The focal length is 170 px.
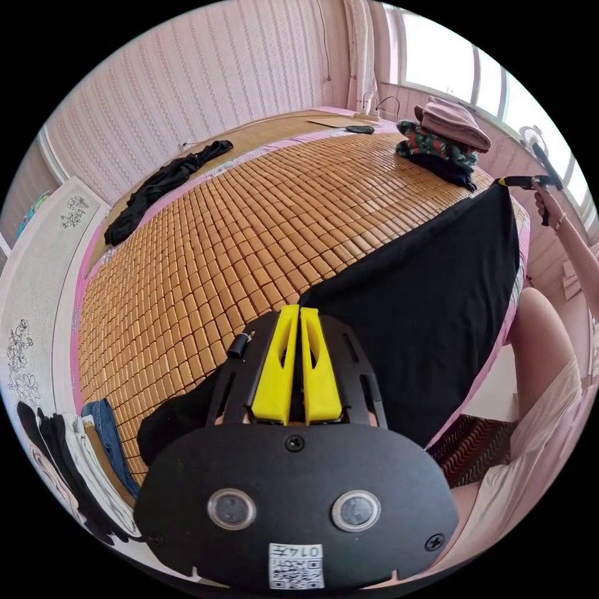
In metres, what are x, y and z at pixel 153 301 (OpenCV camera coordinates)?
(-0.347, -0.011, 0.321)

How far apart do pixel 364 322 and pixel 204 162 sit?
3.367 ft

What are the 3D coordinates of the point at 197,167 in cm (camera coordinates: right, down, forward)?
(-51.6, -67.7, 60.2)

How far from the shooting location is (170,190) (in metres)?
0.554

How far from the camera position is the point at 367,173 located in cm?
43.9

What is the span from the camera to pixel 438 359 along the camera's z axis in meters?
0.211

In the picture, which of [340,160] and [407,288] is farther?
[340,160]

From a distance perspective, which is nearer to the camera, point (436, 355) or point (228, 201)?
point (436, 355)

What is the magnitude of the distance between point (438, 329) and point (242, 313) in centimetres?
32.5

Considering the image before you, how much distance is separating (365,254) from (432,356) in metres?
0.215

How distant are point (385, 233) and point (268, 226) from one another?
0.258m

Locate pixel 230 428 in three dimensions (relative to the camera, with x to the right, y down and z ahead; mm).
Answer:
(-25, 41, 48)

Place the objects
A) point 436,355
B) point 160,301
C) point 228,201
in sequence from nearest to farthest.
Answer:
point 436,355
point 160,301
point 228,201

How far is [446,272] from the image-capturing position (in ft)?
0.864

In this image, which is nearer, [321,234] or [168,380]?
[168,380]

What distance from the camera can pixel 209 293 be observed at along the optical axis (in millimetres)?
312

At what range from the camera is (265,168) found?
0.499 m

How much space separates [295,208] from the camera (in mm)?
386

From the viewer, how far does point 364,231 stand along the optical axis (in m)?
0.342

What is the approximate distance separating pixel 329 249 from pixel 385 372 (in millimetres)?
239

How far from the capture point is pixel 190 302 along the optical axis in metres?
0.309

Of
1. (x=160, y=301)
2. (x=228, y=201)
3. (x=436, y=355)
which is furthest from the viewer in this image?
(x=228, y=201)
